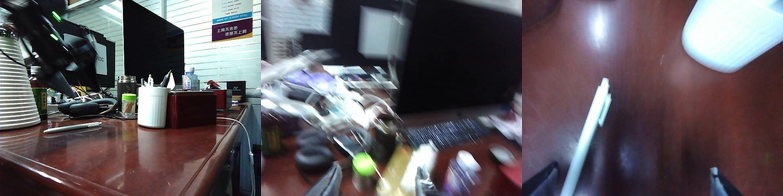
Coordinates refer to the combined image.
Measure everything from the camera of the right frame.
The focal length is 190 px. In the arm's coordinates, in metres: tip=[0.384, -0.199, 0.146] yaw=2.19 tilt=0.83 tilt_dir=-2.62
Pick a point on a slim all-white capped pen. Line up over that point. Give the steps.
Slim all-white capped pen: pixel (588, 136)
Going straight down, the gripper lands at: (632, 165)
Error right in the picture ≈ -0.040 m
Error up in the picture ≈ 0.023 m
Picture right, in the arm's axes = (cos(yaw), sin(yaw)) = (cos(2.19), sin(2.19)) = (-0.580, 0.814)
Picture up, in the arm's axes = (-sin(yaw), cos(yaw)) = (-0.814, -0.580)
Move = error right × picture right + error up × picture up = -0.040 × (-0.580, 0.814) + 0.023 × (-0.814, -0.580) = (0.004, -0.046) m
Target = tip + move = (0.384, -0.199) + (0.004, -0.046) = (0.388, -0.245) m
Distance to move = √(0.004² + (-0.046)²) = 0.046 m
Already lined up (within 0.02 m)? 0.046 ≥ 0.02, so no
